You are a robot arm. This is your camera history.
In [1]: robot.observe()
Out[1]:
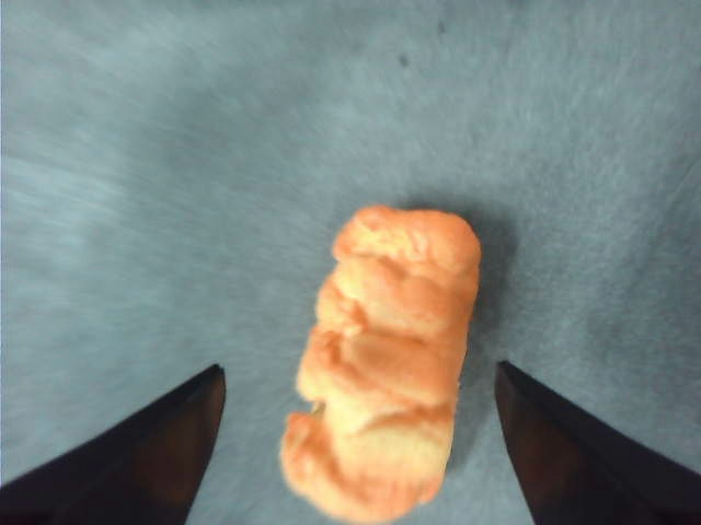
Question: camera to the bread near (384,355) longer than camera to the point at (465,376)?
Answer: no

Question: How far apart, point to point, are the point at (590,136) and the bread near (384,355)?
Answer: 12.4 cm

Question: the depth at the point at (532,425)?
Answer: 10.0 cm

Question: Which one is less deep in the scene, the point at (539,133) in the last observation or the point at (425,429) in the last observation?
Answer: the point at (425,429) in the last observation

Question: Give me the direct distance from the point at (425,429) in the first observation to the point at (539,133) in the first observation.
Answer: 13.0 cm

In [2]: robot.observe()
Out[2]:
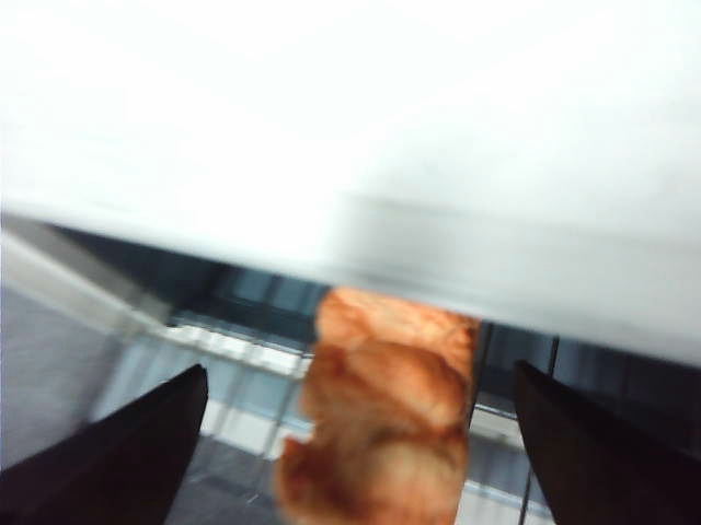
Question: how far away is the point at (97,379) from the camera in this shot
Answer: 31.3 cm

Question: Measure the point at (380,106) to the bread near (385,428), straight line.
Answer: 5.7 cm

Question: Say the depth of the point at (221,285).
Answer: 26.1 cm

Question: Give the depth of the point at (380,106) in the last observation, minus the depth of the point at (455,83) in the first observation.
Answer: -15.3 cm

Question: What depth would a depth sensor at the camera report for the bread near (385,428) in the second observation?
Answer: 9.1 cm

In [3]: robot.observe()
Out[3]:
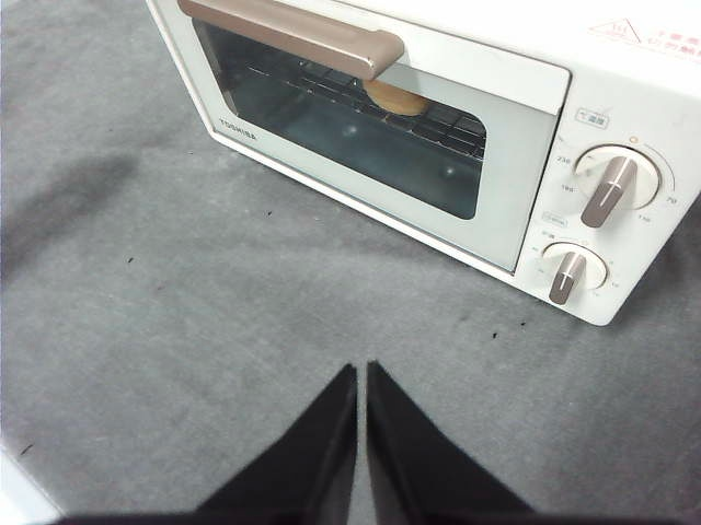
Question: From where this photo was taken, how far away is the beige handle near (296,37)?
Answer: 25.5 cm

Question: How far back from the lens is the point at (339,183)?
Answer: 40.2 cm

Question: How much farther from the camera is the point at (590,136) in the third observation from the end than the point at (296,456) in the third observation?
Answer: 11.9 cm

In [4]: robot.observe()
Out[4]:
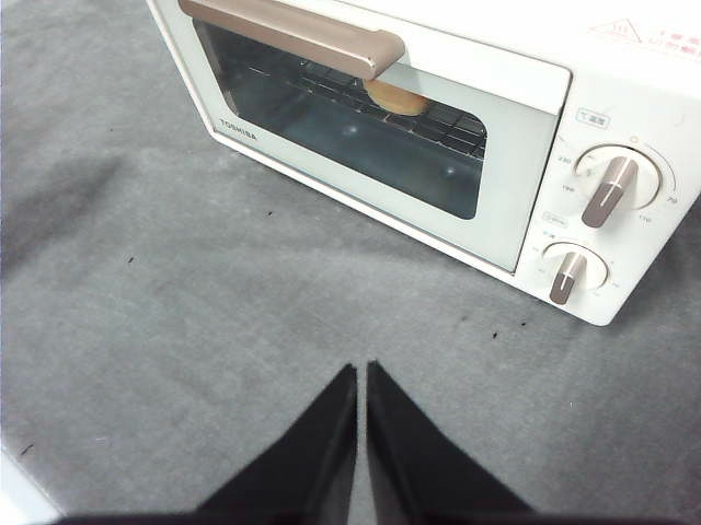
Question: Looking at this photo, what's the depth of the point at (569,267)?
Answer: 27.6 cm

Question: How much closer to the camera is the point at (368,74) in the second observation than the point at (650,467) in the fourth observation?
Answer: 23.3 cm

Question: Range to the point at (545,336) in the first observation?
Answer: 18.8 cm

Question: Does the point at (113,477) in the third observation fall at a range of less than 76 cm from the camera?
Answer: yes

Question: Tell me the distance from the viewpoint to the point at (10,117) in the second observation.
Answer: 9.8 cm

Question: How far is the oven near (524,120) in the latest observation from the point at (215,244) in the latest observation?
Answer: 28.3 cm

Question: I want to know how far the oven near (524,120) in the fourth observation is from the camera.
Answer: 23.8 cm

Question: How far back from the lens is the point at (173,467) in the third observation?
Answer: 32.8 cm

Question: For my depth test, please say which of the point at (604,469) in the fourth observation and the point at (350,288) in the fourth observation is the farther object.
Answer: the point at (350,288) in the fourth observation

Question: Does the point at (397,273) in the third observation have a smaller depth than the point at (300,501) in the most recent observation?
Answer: no

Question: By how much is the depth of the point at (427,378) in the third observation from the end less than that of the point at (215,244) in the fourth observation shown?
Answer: 33.3 cm

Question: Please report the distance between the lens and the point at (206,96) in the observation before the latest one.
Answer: 43.0 cm

